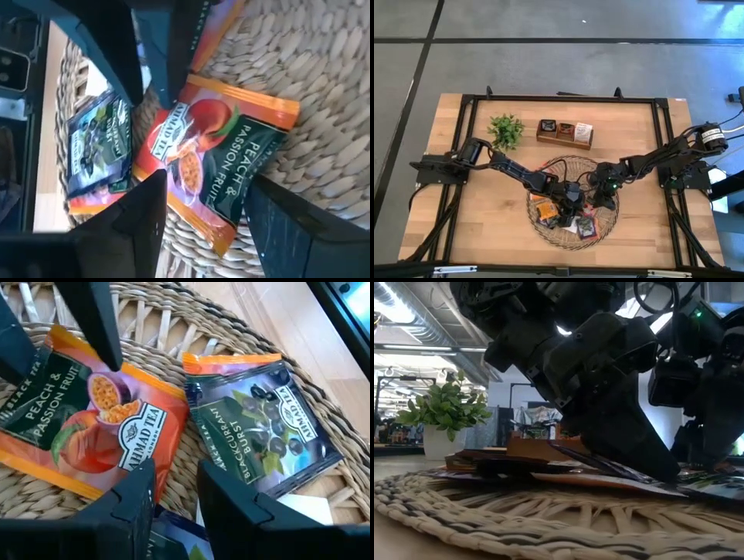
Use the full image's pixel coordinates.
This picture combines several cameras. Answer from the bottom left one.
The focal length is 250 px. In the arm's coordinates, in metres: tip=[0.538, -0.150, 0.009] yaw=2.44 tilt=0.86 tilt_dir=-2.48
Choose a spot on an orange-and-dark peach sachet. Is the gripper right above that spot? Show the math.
Orange-and-dark peach sachet: at (90, 428)
Spot straight below the gripper: (171, 466)
Offset right in the image ≈ -0.037 m
Offset up in the image ≈ 0.011 m
Image right, in the arm's axes = (cos(yaw), sin(yaw)) = (cos(2.44), sin(2.44)) = (-0.764, 0.645)
Image up, in the arm's axes = (-sin(yaw), cos(yaw)) = (-0.645, -0.764)
Move = offset right * image right + offset up * image up = -0.037 * (-0.764, 0.645) + 0.011 * (-0.645, -0.764) = (0.021, -0.032) m
New position = tip + move = (0.538, -0.150) + (0.021, -0.032) = (0.559, -0.182) m
Distance to move = sqrt(0.021^2 + (-0.032)^2) = 0.038 m
Lined up (within 0.02 m)? 0.038 >= 0.02, so no
